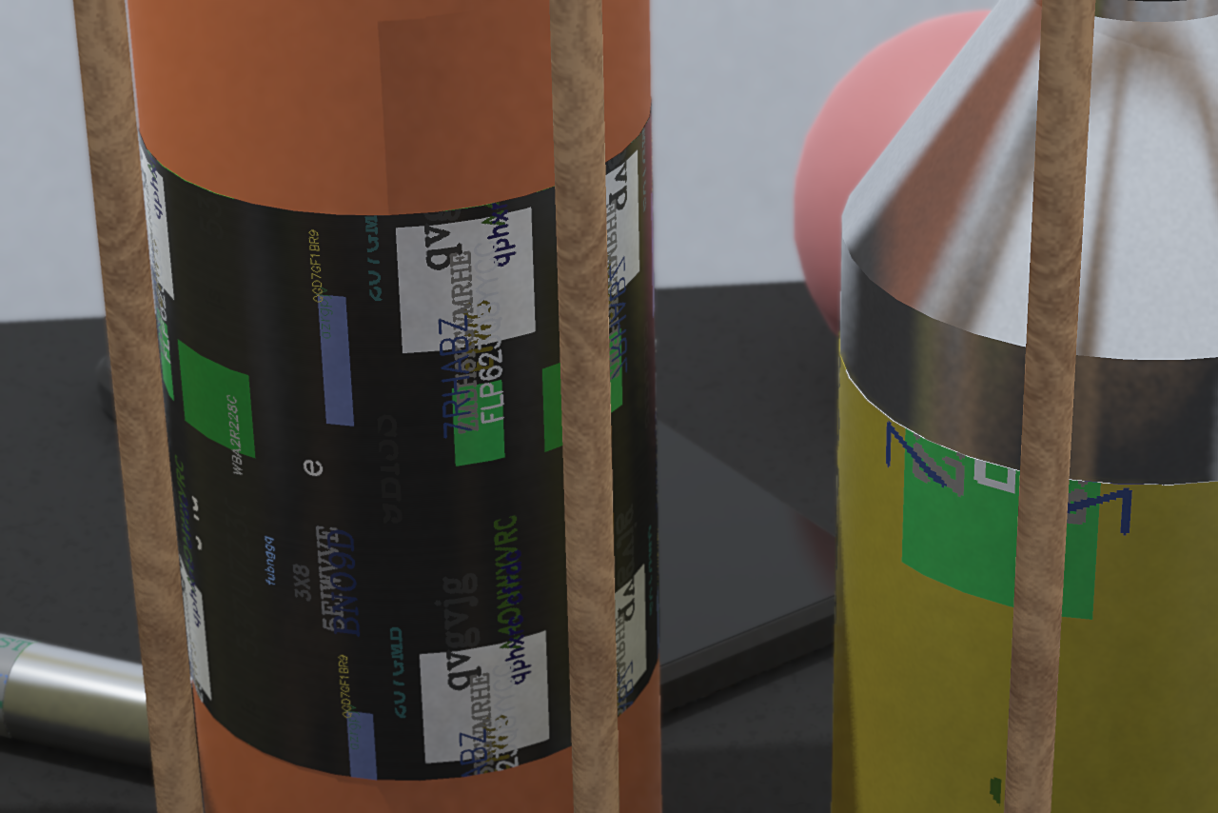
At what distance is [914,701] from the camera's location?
0.377 metres

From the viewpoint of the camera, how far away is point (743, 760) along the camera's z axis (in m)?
0.465

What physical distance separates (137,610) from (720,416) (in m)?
0.211

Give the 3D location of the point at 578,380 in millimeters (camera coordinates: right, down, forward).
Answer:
(-3, -3, 335)

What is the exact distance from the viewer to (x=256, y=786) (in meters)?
0.403

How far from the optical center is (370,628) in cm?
38.3

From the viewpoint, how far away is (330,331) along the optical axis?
36.5 centimetres

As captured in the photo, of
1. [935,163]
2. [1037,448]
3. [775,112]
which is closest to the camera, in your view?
[1037,448]

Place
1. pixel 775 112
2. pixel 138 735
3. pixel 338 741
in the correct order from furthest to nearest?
pixel 775 112 > pixel 138 735 > pixel 338 741

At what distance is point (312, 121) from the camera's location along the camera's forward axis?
353 millimetres

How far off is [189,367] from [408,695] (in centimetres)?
4.7

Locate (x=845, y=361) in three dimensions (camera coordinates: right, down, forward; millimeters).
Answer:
(27, -5, 375)

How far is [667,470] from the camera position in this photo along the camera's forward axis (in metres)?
0.522

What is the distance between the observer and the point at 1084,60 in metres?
0.313

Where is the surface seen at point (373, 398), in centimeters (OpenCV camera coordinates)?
(-2.7, -0.1, 36.8)

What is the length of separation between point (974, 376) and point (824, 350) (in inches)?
8.76

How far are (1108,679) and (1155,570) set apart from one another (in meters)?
0.015

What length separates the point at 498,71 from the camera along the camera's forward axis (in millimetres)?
352

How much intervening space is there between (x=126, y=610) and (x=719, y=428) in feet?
0.354

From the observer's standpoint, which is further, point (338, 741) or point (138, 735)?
point (138, 735)

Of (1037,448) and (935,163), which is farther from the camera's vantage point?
(935,163)

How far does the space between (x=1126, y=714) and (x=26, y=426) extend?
24.9 cm

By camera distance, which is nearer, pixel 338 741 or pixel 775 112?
pixel 338 741
